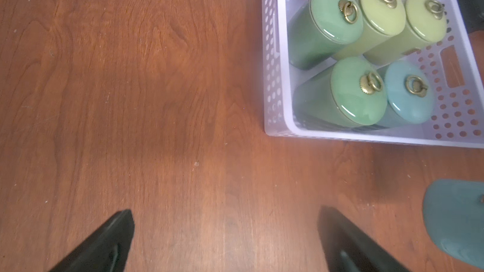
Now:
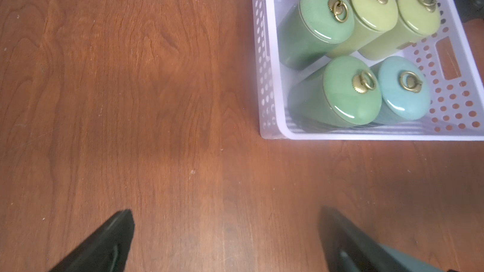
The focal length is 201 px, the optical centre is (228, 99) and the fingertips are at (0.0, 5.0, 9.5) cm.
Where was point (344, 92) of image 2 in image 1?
[351, 92]
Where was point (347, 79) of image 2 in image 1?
[354, 80]
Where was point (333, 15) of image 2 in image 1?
[343, 15]
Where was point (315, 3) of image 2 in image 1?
[325, 3]
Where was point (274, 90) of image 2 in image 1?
[282, 87]
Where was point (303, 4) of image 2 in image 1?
[313, 3]
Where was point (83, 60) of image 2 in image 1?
[92, 46]
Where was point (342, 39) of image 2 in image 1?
[351, 40]
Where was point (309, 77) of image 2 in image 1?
[315, 77]
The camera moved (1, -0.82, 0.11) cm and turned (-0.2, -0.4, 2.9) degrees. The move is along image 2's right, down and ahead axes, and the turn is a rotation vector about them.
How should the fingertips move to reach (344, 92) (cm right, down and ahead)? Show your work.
Same point in image 1: (351, 92)
Lens distortion: small
With the camera's turn undone = (351, 92) rotated by (0.2, 0.4, -2.9) degrees = (352, 85)
Disparity in x = 352 - 344 = 8 px, too small to triangulate
Estimated depth ≈ 22.3 cm
Right of the camera = (x - centre x) × depth / focal length = (344 - 228) × 22.3 / 201 = 12.9 cm
Down from the camera = (y - centre y) × depth / focal length = (92 - 99) × 22.3 / 201 = -0.8 cm
From the fingertips = (right, down, depth) - fingertips = (12.9, -0.8, 22.3) - (0.0, 5.0, 9.5) = (12.9, -5.8, 12.8) cm
Between the fingers? no
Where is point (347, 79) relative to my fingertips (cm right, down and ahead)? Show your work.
Same point in image 1: (354, 80)
Lens distortion: small
With the camera's turn undone = (354, 80) rotated by (0.2, 0.4, -2.9) degrees = (355, 73)
Disparity in x = 355 - 347 = 8 px, too small to triangulate
Estimated depth ≈ 22.7 cm
Right of the camera ≈ 13.5 cm
Down from the camera ≈ -2.1 cm
From the fingertips = (right, down, depth) - fingertips = (13.5, -2.1, 22.7) - (0.0, 5.0, 9.5) = (13.5, -7.1, 13.2) cm
Between the fingers? no
